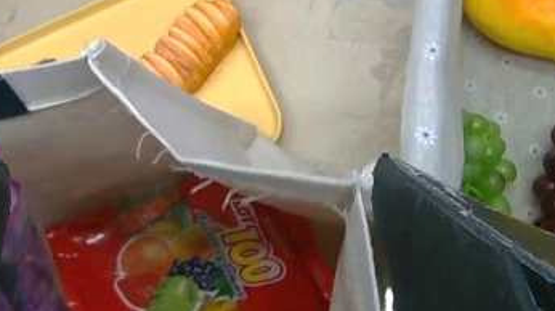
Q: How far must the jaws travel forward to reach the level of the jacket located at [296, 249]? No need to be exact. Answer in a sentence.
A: I can't spot any jacket.
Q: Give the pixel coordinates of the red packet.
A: [182, 287]
